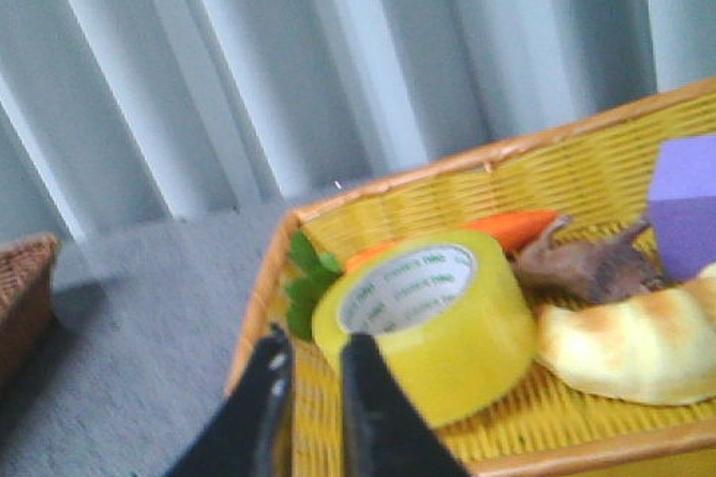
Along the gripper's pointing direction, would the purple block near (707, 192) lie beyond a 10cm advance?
yes
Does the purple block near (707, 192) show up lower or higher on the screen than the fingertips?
In the image, the purple block near (707, 192) appears higher than the fingertips.
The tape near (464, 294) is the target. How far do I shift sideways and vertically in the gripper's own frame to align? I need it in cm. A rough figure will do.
You'd move 8cm right and 10cm down.
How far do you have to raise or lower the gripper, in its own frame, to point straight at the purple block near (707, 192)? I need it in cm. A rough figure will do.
Shift 6cm down.
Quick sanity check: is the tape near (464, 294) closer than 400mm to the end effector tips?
yes
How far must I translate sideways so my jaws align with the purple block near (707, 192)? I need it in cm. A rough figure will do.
Looks like 21cm right.
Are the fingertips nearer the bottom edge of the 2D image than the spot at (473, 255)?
Yes.
